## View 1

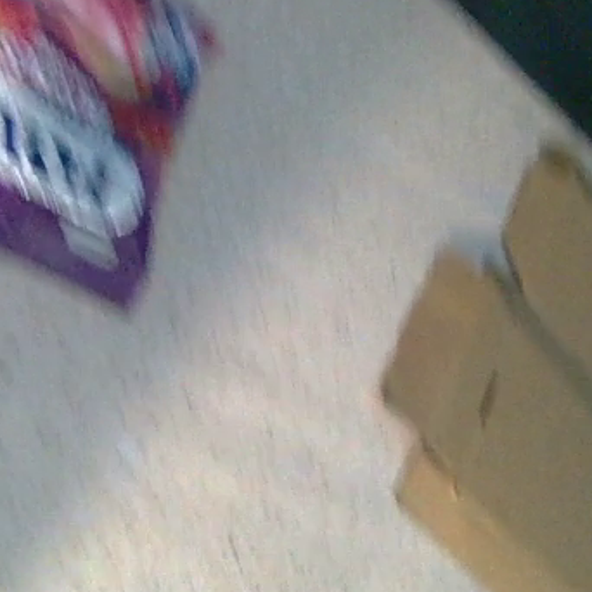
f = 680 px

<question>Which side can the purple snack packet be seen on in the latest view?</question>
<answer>Left</answer>
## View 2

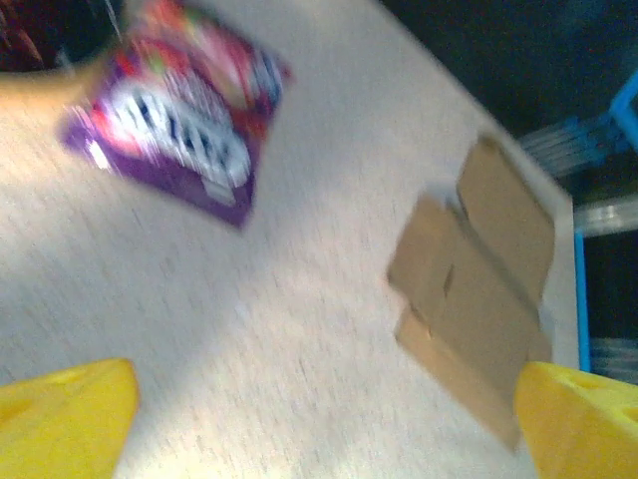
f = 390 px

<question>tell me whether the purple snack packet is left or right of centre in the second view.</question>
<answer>Left</answer>
